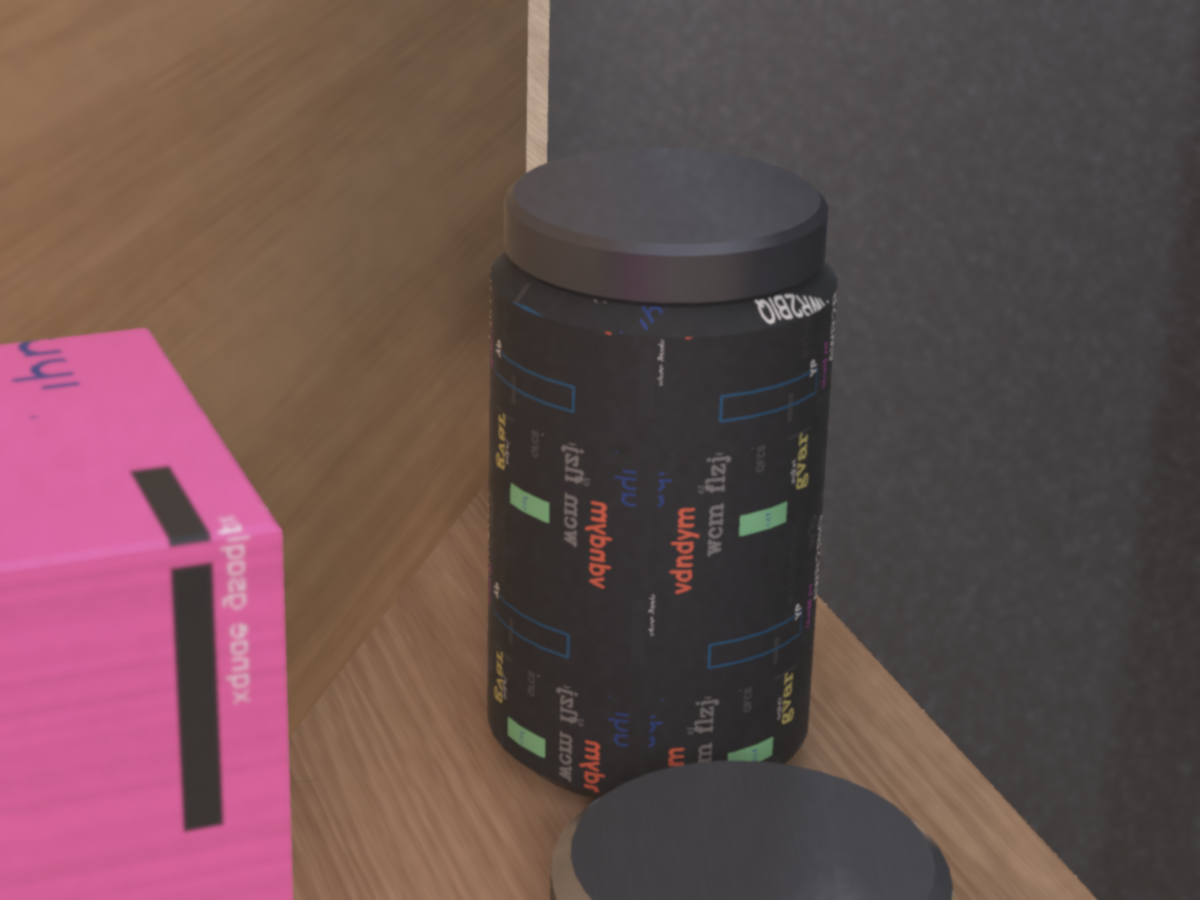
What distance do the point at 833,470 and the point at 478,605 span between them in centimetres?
25.0

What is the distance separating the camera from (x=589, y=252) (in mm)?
563

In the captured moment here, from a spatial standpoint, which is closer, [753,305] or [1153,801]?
[753,305]

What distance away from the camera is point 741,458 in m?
0.579

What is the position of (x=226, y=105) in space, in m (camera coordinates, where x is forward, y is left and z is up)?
(0.552, 0.081, 0.075)

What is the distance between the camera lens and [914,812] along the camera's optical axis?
0.619 metres

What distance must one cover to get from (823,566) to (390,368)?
1.007ft

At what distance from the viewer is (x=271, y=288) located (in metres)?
0.592

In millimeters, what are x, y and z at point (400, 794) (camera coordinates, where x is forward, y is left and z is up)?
(621, 49, -84)

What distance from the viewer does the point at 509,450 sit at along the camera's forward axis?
1.955 ft

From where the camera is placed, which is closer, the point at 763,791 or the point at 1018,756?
the point at 763,791

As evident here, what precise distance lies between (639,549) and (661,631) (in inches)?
0.86

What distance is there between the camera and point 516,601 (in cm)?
60.8

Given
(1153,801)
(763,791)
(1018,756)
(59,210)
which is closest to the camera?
(59,210)

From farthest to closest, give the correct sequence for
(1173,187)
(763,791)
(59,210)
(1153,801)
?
(1153,801) > (1173,187) > (763,791) > (59,210)

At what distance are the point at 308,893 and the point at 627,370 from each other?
140 millimetres

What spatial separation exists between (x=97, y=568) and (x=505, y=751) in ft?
1.136

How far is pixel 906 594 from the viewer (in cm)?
88.2

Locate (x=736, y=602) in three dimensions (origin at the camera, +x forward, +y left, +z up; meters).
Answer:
(0.594, -0.032, -0.036)

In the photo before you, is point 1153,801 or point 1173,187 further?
point 1153,801

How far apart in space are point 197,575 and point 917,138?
1.839 ft

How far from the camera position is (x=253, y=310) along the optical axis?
0.583 m

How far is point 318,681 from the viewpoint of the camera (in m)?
0.660
